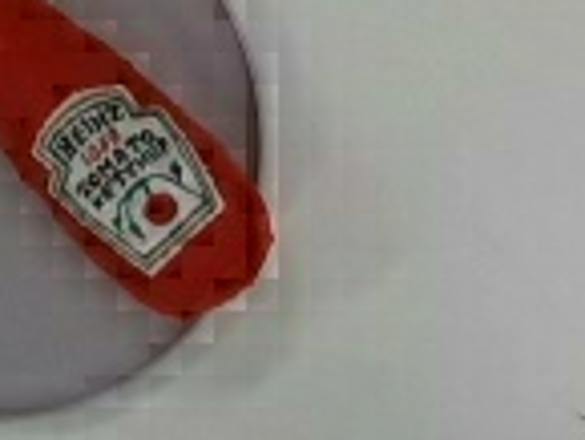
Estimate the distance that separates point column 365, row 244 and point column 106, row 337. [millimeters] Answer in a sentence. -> The distance of point column 365, row 244 from point column 106, row 337 is about 118mm.
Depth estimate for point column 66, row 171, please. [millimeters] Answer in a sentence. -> As far as I can tell, point column 66, row 171 is 472mm from the camera.
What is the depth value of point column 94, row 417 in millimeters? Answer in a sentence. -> The z-distance from the camera to point column 94, row 417 is 536mm.
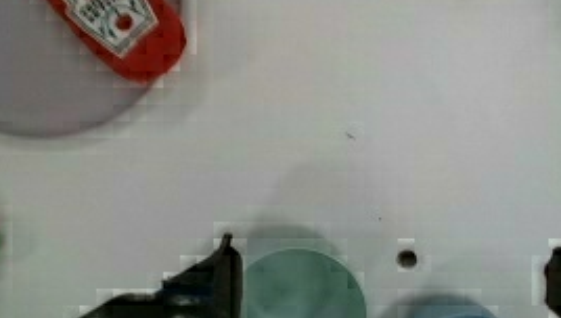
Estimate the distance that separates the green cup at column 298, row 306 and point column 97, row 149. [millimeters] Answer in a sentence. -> The distance of the green cup at column 298, row 306 from point column 97, row 149 is about 207mm.
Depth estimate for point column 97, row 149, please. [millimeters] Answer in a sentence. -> As far as I can tell, point column 97, row 149 is 508mm from the camera.
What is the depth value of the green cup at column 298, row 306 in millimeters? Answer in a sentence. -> The z-distance from the camera to the green cup at column 298, row 306 is 536mm.
